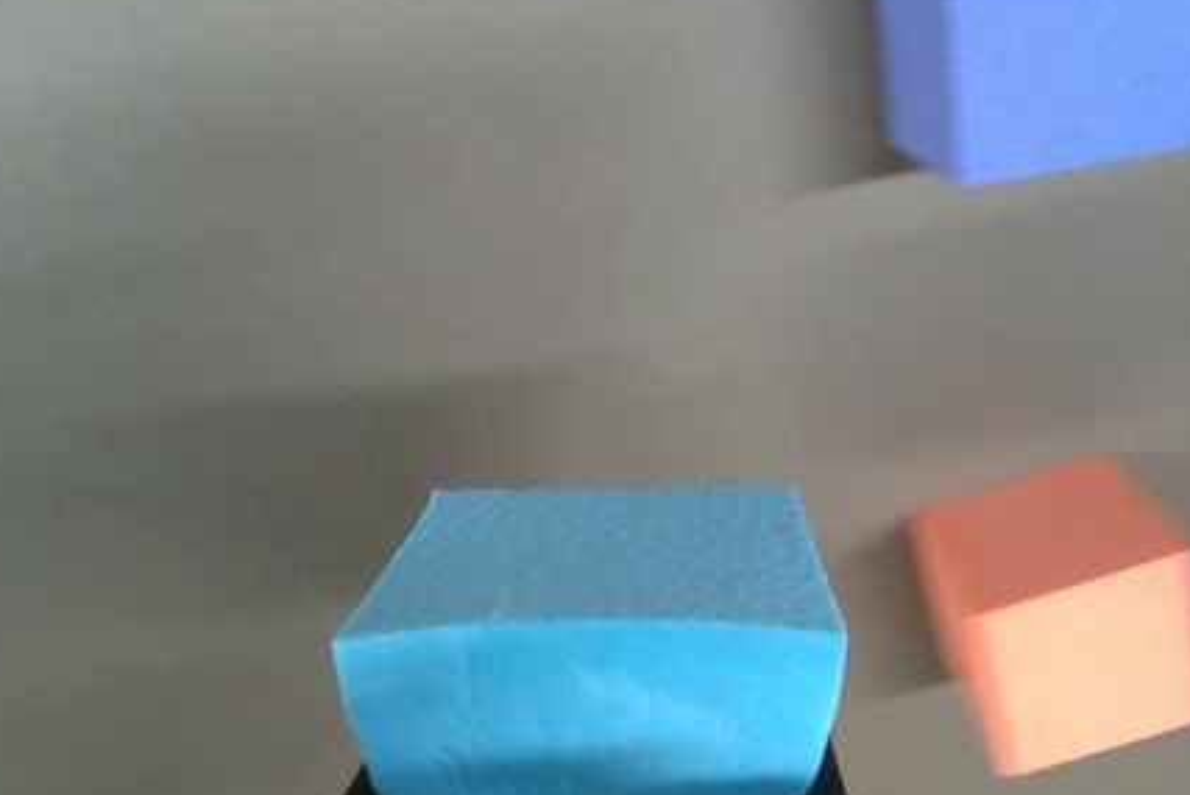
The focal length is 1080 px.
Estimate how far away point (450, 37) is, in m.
0.280
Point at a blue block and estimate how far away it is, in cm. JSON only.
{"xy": [1052, 20], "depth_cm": 23.1}
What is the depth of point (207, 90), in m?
0.280
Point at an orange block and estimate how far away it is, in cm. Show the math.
Position in the image: (1065, 587)
Edge pixels: (1032, 474), (1114, 747)
Size in pixels = √((1114 - 1032)² + (747 - 474)²) = 285 px
Real size ≈ 8.3 cm
Depth = focal length · real size / size in pixels = 1080 · 8.3 / 285 = 31.5 cm
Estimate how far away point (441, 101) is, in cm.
28.6
